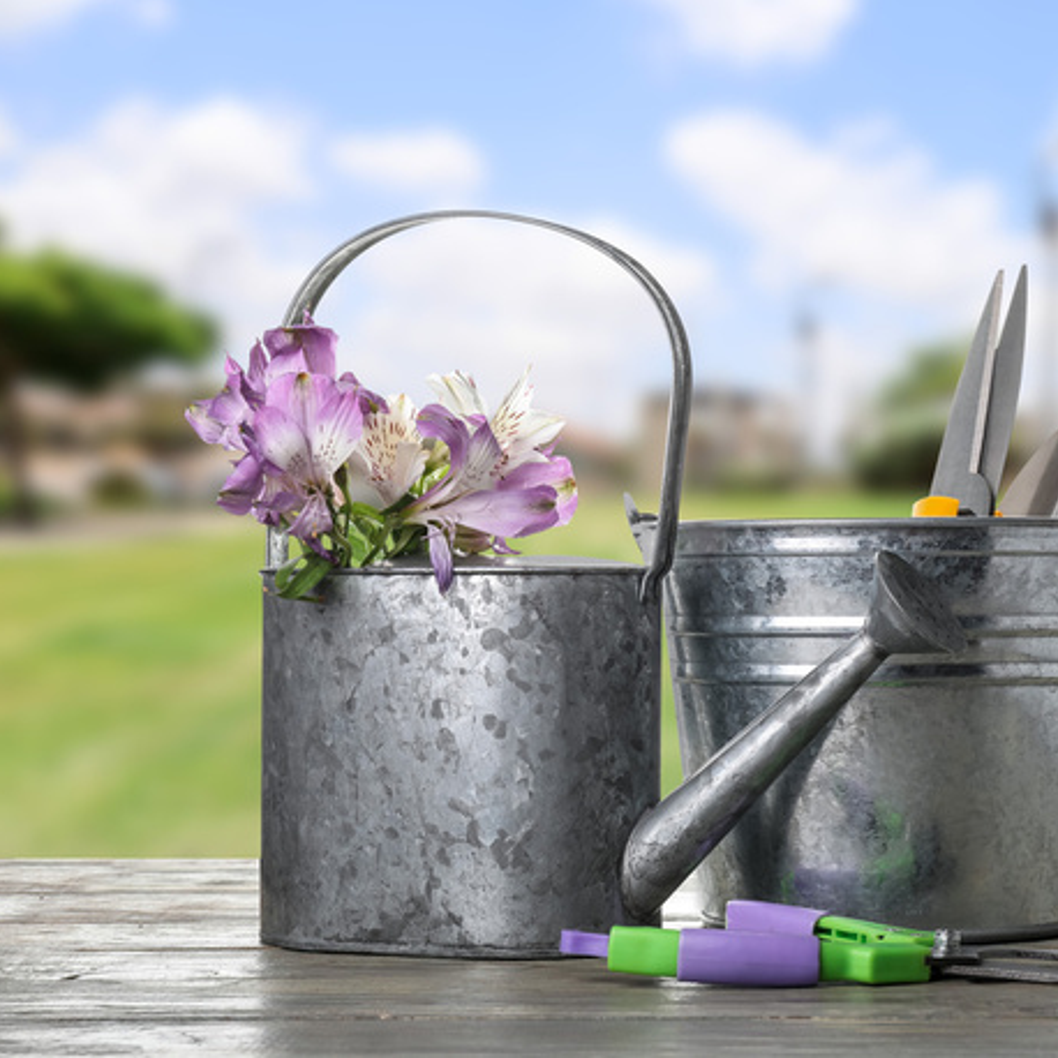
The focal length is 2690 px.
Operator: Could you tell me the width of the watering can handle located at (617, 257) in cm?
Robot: 16.1
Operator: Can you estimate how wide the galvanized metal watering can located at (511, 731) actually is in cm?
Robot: 27.9
